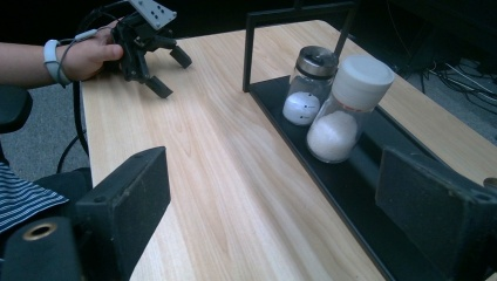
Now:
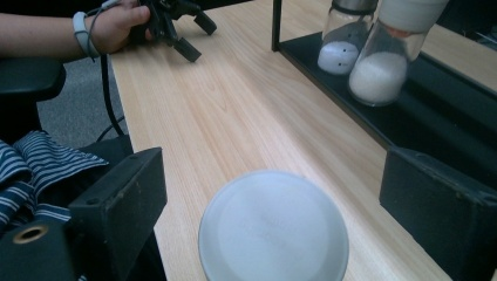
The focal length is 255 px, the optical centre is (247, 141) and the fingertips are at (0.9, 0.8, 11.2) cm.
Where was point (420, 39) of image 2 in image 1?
[366, 113]
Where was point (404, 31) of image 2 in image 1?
[352, 108]
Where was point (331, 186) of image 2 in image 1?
[277, 244]
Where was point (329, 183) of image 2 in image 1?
[277, 240]
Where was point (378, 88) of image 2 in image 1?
[330, 149]
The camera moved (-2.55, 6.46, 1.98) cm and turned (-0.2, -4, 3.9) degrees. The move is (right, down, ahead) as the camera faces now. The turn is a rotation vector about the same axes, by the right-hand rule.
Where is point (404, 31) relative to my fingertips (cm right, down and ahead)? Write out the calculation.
Match in image 1: (352, 108)
Lens distortion: small
Without the rotation = (352, 108) rotated by (0.2, 4, -3.9) degrees = (371, 98)
Disparity in y = 98 - 31 = 67 px
Pixels from centre = 98 - 141 = -43 px
Depth = (focal length * move down - pixels from centre * move ahead) / disparity = (255 * 6.46 - (-43) * 1.98) / 67 = (1647.3 - (-85.14)) / 67 = 1732.44 / 67 = 25.9 cm
Right of the camera: about 16.1 cm
Down from the camera: about -11.4 cm
From the fingertips = (right, down, depth) - fingertips = (16.1, -11.4, 25.9) - (0.9, 0.8, 11.2) = (15.2, -12.2, 14.7) cm
Between the fingers? no
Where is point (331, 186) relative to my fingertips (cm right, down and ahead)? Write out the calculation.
Match in image 1: (277, 244)
Lens distortion: small
Without the rotation = (277, 244) rotated by (0.2, 4, -3.9) degrees = (302, 241)
Disparity in y = 241 - 186 = 55 px
Pixels from centre = 241 - 141 = 100 px
Depth = (focal length * move down - pixels from centre * move ahead) / disparity = (255 * 6.46 - 100 * 1.98) / 55 = (1647.3 - 198) / 55 = 1449.3 / 55 = 26.4 cm
Right of the camera = (x - centre x) * depth / focal length = (331 - 247) * 26.4 / 255 = 8.7 cm
Down from the camera = (y - centre y) * depth / focal length = (186 - 141) * 26.4 / 255 = 4.7 cm
From the fingertips = (right, down, depth) - fingertips = (8.7, 4.7, 26.4) - (0.9, 0.8, 11.2) = (7.8, 3.9, 15.2) cm
Between the fingers? no
